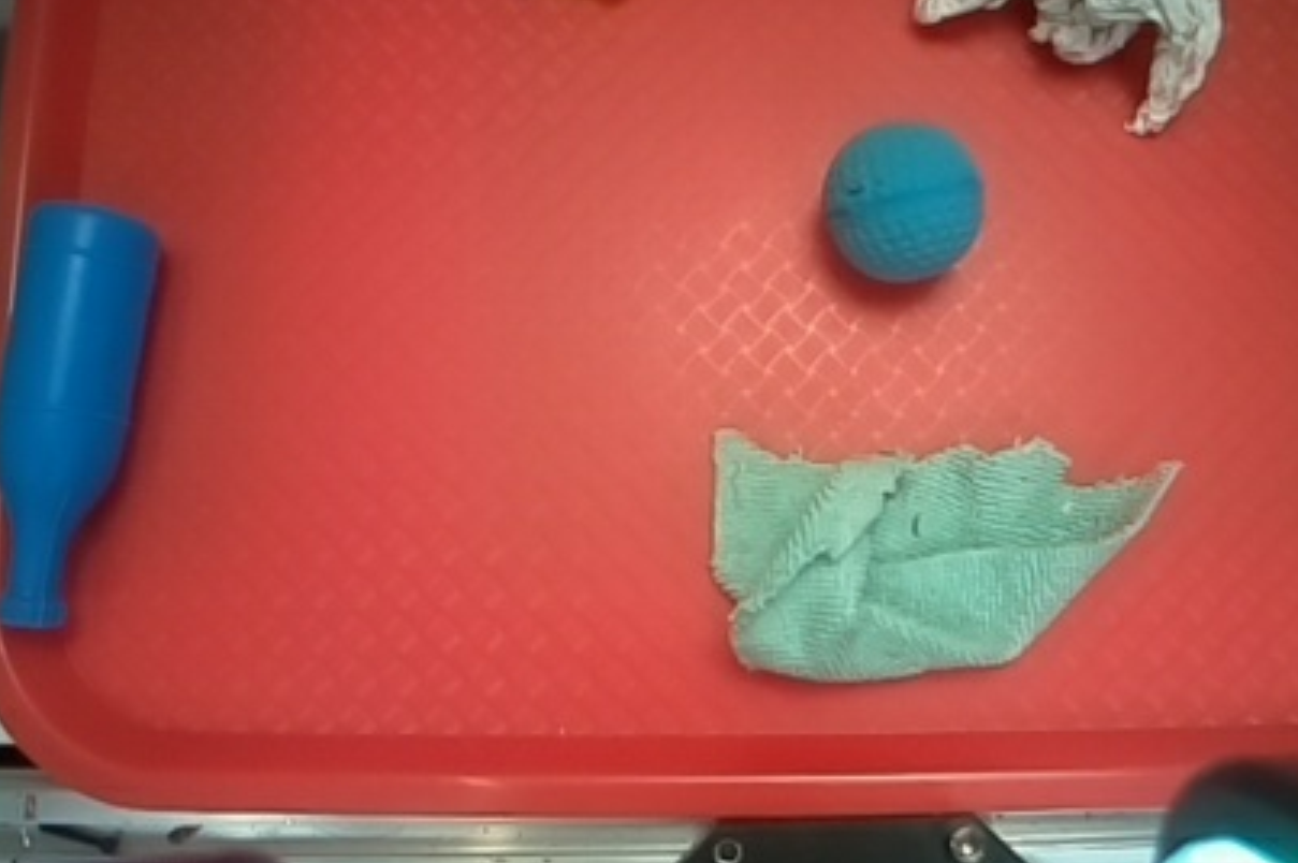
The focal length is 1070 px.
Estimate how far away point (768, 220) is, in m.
0.299
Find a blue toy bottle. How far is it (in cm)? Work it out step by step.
Position in the image: (69, 397)
Opposite edges: (27, 629), (100, 207)
Size in the image = √((100 - 27)² + (629 - 207)²) = 428 px
Actual size ≈ 11.3 cm
Distance from the camera = focal length · actual size / size in the image = 1070 · 11.3 / 428 = 28.2 cm
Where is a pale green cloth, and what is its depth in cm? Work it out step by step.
Position in the image: (913, 558)
Opposite edges: (712, 553), (1102, 569)
Size in the image = √((1102 - 712)² + (569 - 553)²) = 390 px
Actual size ≈ 10.5 cm
Distance from the camera = focal length · actual size / size in the image = 1070 · 10.5 / 390 = 28.8 cm
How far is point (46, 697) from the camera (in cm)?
27.5
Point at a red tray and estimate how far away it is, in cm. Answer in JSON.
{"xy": [429, 735], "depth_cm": 28.6}
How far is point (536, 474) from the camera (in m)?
0.292
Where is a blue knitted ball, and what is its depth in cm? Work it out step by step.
Position in the image: (903, 204)
Opposite edges: (905, 123), (905, 281)
Size in the image = 281 - 123 = 158 px
Actual size ≈ 4.0 cm
Distance from the camera = focal length · actual size / size in the image = 1070 · 4.0 / 158 = 27.1 cm
